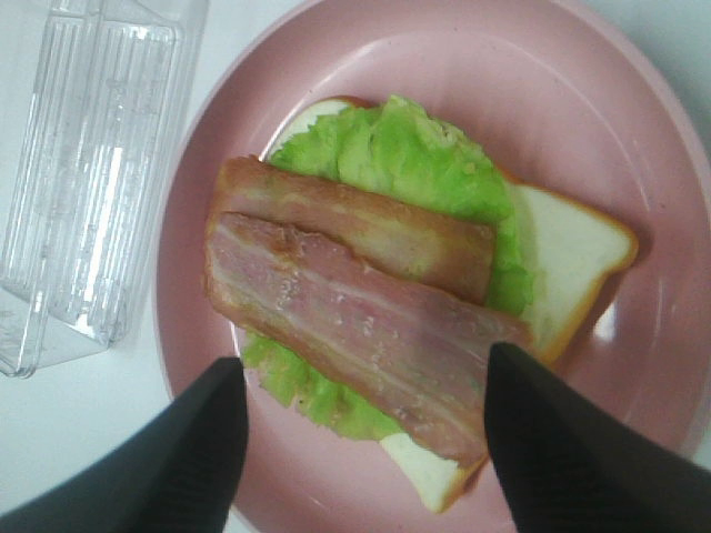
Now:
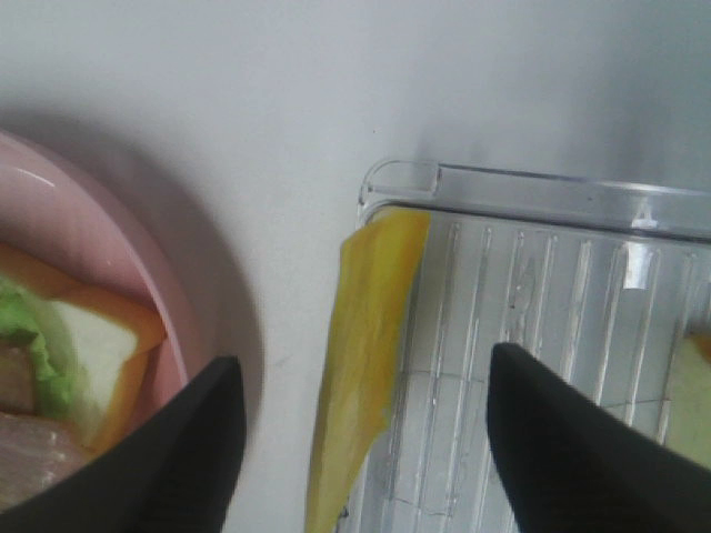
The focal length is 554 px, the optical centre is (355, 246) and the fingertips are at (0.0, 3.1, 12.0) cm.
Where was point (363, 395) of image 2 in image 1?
out of view
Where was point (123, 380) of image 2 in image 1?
[592, 295]
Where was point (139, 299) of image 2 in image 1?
[614, 209]
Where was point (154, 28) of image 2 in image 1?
out of view
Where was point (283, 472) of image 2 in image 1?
out of view
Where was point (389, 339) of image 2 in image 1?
out of view
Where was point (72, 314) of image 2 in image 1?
[544, 205]
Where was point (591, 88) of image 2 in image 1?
out of view
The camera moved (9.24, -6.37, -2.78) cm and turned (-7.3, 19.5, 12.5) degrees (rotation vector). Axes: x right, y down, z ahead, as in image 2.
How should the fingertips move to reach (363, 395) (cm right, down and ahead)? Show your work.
In image 1: out of view, so can't triangulate
Estimated depth ≈ 16.2 cm
Right of the camera = (x − centre x) × depth / focal length = (363 − 355) × 16.2 / 554 = 0.2 cm
Down from the camera = (y − centre y) × depth / focal length = (395 − 246) × 16.2 / 554 = 4.4 cm
Offset = (right, down, depth) − fingertips = (0.2, 4.4, 16.2) − (0.0, 3.1, 12.0) = (0.2, 1.3, 4.2) cm
Between the fingers? no
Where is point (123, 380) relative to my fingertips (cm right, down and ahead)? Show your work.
In image 1: (592, 295)
Lens distortion: small
Without the rotation = (592, 295) rotated by (7.3, -19.5, -12.5) degrees = (389, 194)
Shift in x = 389 − 123 = 266 px
Pixels from centre = 389 − 355 = 34 px
Depth = (focal length × move right − pixels from centre × move ahead) / shift = (554 × 9.24 − 34 × (-2.78)) / 266 = (5118.96 − (-94.52)) / 266 = 5213.48 / 266 = 19.6 cm
Right of the camera = (x − centre x) × depth / focal length = (123 − 355) × 19.6 / 554 = -8.2 cm
Down from the camera = (y − centre y) × depth / focal length = (380 − 246) × 19.6 / 554 = 4.7 cm
Offset = (right, down, depth) − fingertips = (-8.2, 4.7, 19.6) − (0.0, 3.1, 12.0) = (-8.2, 1.6, 7.6) cm
Between the fingers? no
